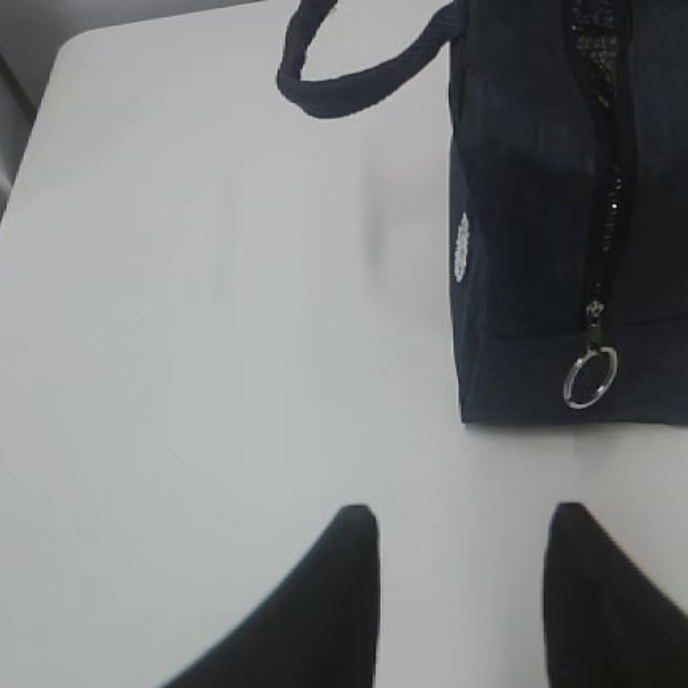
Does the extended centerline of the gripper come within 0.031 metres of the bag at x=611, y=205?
no
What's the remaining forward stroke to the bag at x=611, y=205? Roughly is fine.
7 inches
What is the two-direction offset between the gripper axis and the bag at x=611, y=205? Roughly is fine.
2 inches to the right / 1 inch up
